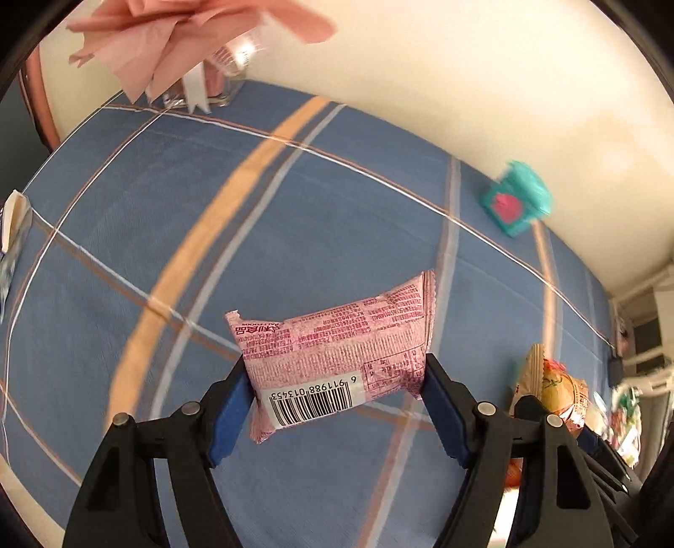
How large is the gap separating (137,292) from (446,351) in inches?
10.89

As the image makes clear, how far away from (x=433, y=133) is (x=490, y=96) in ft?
0.43

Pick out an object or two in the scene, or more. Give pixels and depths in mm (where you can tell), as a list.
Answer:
- Swiss roll pack (560,392)
- pink snack pack (337,358): 92 mm
- blue checked tablecloth (295,210): 232 mm

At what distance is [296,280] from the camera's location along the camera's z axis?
20.9 centimetres

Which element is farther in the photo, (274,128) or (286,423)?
(274,128)

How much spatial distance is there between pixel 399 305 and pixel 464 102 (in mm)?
417

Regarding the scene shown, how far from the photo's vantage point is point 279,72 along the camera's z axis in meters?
0.33

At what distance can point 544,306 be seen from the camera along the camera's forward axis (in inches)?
11.25

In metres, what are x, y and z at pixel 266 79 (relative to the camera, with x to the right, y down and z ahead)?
(-0.126, -0.379, 0.341)

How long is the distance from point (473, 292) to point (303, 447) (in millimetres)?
225

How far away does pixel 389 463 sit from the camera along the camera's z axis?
172 mm

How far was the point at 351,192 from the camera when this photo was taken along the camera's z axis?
0.26 metres

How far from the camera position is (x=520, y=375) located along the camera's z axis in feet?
0.74

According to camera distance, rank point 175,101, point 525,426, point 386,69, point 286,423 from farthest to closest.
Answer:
point 386,69, point 175,101, point 286,423, point 525,426

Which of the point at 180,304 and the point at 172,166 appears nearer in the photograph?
the point at 180,304

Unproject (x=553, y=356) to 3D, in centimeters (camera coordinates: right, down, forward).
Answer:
(31.1, 9.6, 26.3)

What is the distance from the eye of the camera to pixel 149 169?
8.18 inches

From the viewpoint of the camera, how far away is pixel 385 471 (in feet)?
0.56
